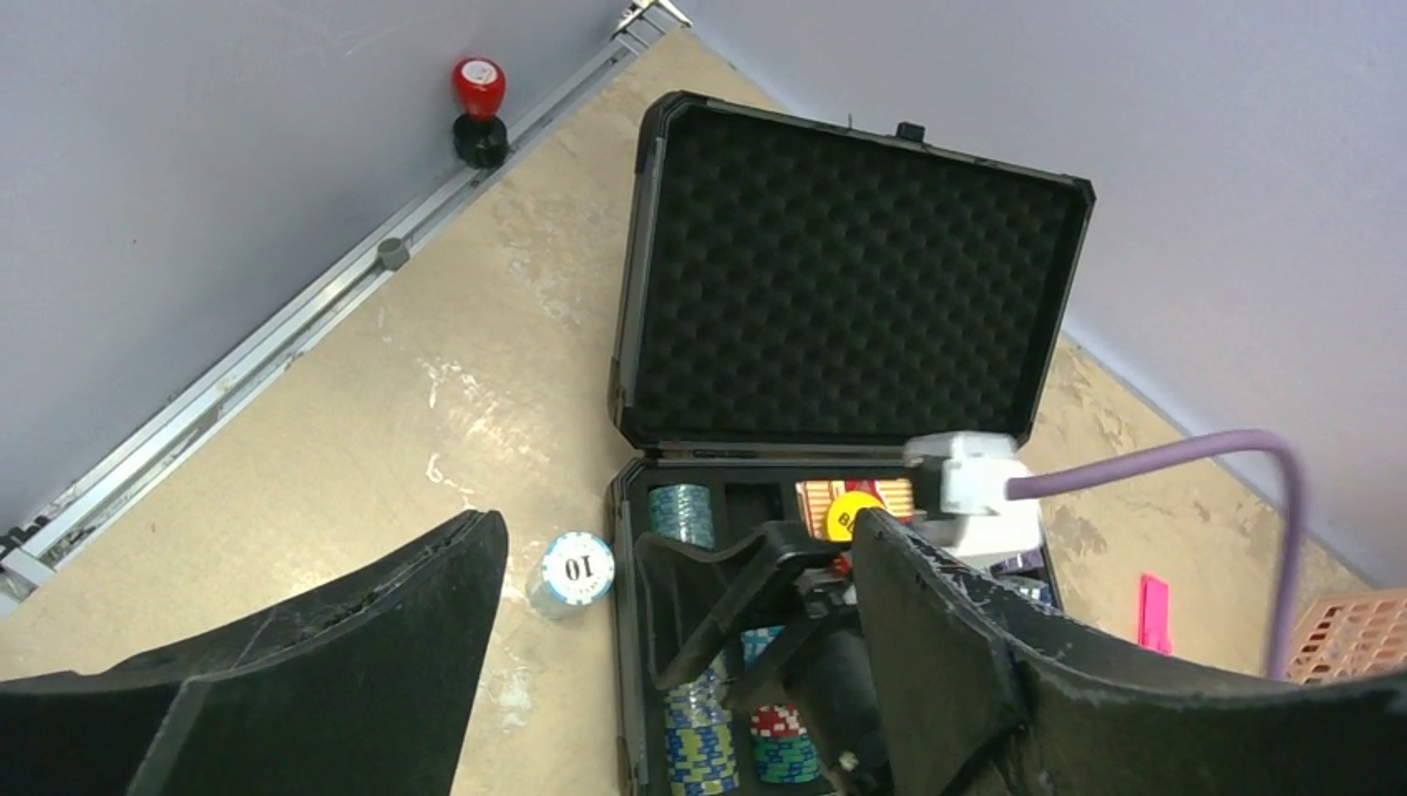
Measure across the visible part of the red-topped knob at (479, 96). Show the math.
True span ≈ 4.2 cm
Edge pixels: (479, 57), (479, 120)
Span in pixels = 120 − 57 = 63 px
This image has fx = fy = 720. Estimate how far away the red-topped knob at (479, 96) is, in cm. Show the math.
Depth = focal length × true span / span in pixels = 720 × 4.2 / 63 = 48.0 cm
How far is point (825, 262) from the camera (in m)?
0.476
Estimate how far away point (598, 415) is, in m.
0.500
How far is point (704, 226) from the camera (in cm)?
43.7
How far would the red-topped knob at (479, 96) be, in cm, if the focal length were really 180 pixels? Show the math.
Depth = focal length × true span / span in pixels = 180 × 4.2 / 63 = 12.0 cm
